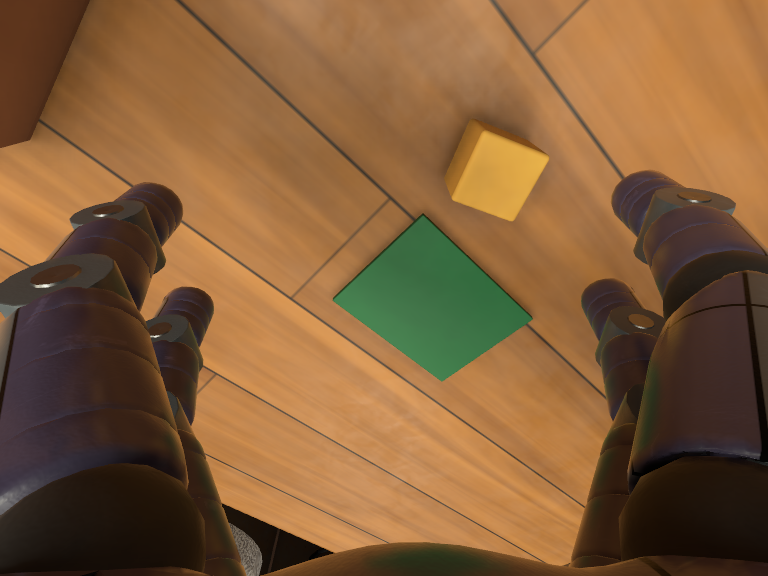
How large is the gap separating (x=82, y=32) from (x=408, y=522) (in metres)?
0.674

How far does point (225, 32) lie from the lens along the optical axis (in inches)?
10.31

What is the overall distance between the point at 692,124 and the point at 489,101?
15.3 cm

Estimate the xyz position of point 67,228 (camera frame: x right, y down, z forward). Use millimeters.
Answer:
(-278, -52, 341)

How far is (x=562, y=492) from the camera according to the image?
1.796 ft

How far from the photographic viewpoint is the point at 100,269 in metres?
0.082

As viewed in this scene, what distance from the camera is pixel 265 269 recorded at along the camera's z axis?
36.0 cm

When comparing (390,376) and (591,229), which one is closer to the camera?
(591,229)

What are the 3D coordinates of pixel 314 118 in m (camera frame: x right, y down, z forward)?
(-0.052, -0.127, 0.290)

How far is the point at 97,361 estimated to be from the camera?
0.058 meters

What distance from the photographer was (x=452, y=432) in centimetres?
48.1

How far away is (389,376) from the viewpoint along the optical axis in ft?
1.415

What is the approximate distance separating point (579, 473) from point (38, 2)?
68.7 cm

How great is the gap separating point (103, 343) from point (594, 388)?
1.573 ft

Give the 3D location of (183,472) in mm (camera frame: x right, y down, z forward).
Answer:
(-28, 26, 54)

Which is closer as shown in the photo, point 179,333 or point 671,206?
point 671,206

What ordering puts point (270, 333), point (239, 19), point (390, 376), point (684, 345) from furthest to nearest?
point (390, 376), point (270, 333), point (239, 19), point (684, 345)

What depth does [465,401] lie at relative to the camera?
45.1 centimetres

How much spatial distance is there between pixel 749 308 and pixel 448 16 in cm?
26.5

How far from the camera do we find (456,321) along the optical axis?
15.02 inches

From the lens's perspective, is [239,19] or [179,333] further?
[239,19]

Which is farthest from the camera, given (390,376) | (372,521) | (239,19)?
(372,521)

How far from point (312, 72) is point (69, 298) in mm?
255
